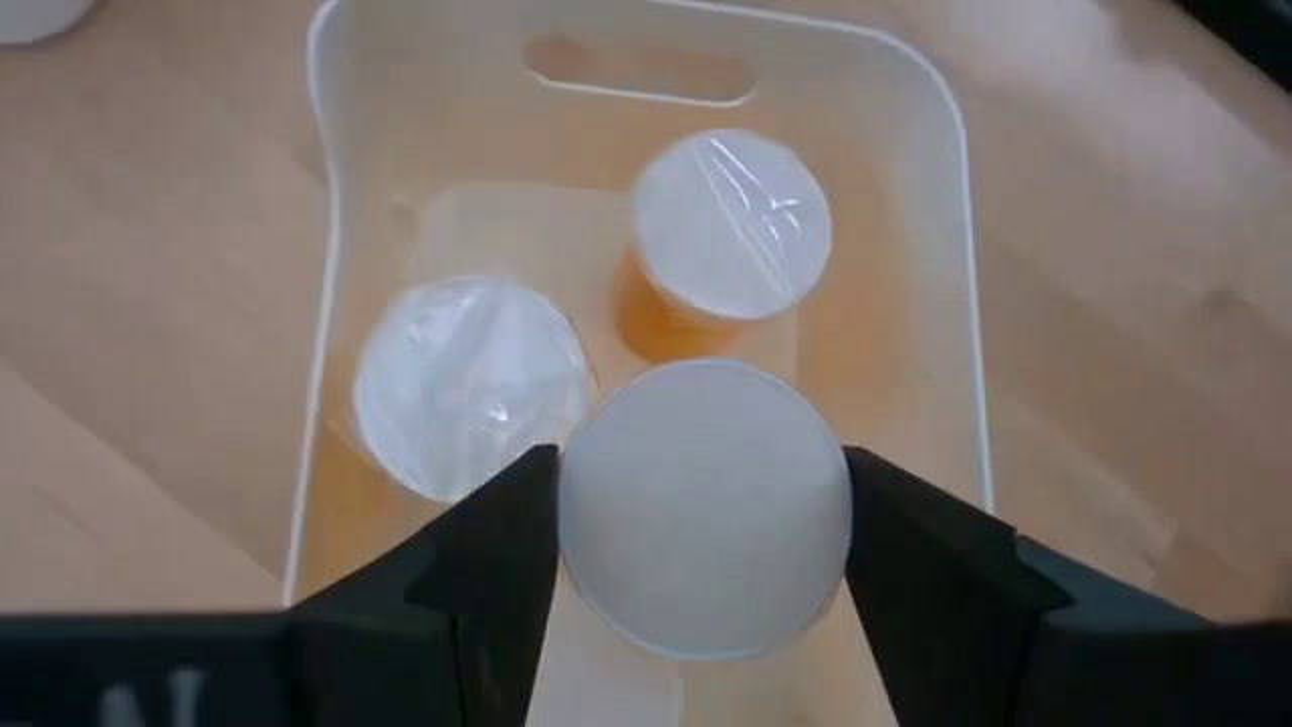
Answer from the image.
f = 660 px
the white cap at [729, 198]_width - 2 inches
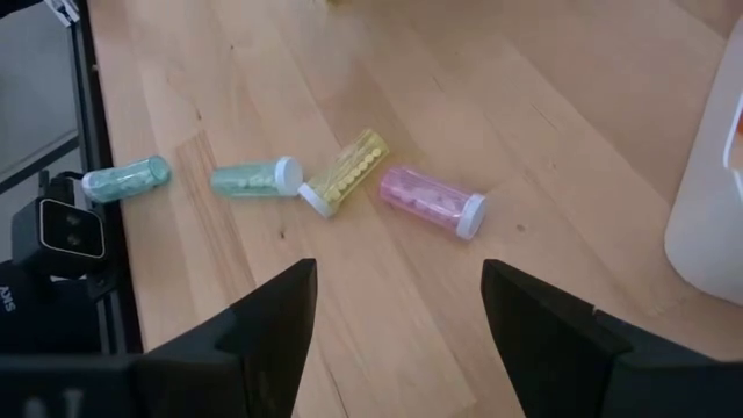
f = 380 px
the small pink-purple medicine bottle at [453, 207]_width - 1 inch
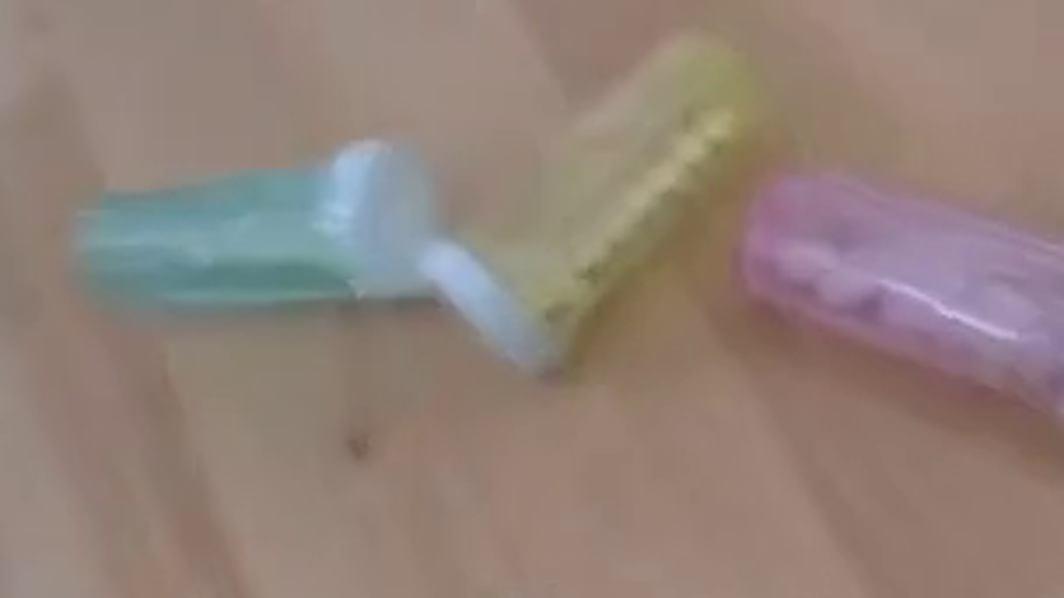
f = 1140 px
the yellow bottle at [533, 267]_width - 1 inch
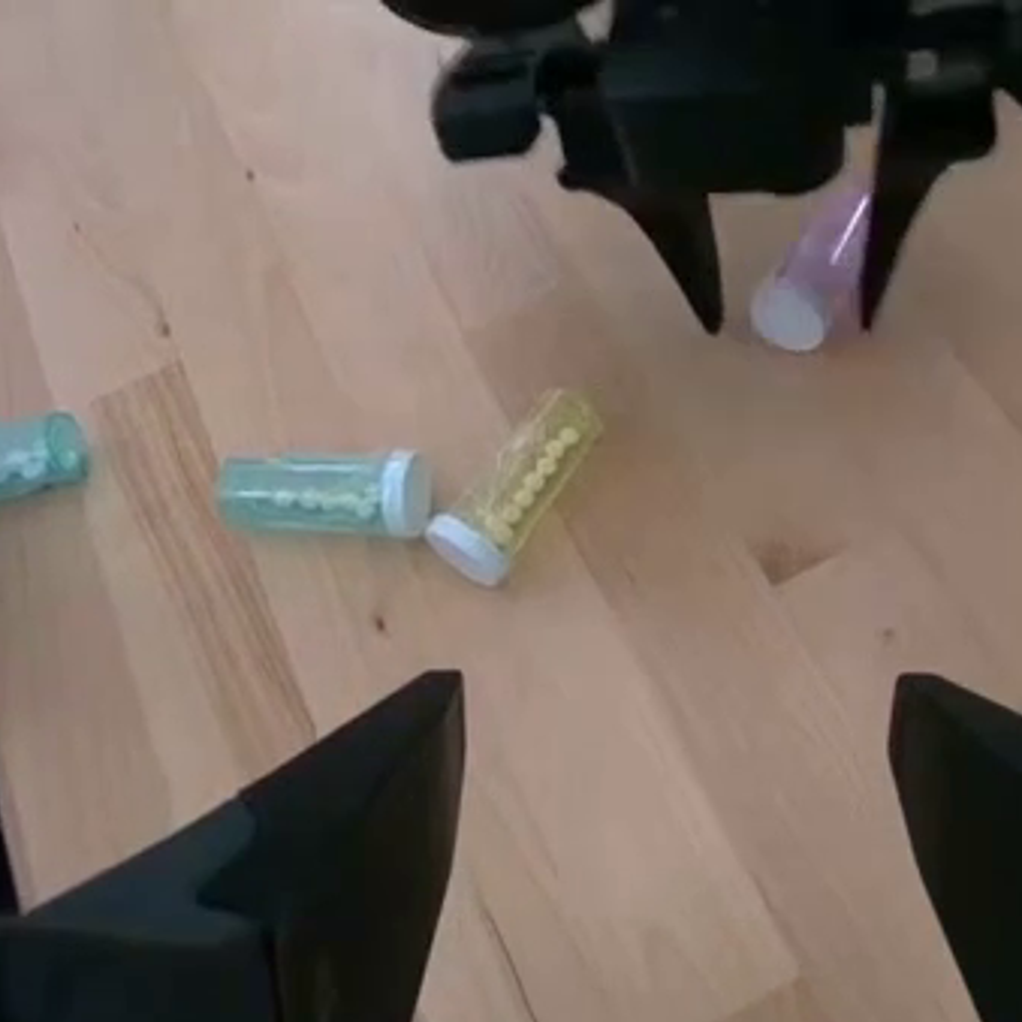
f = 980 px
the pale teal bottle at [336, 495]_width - 1 inch
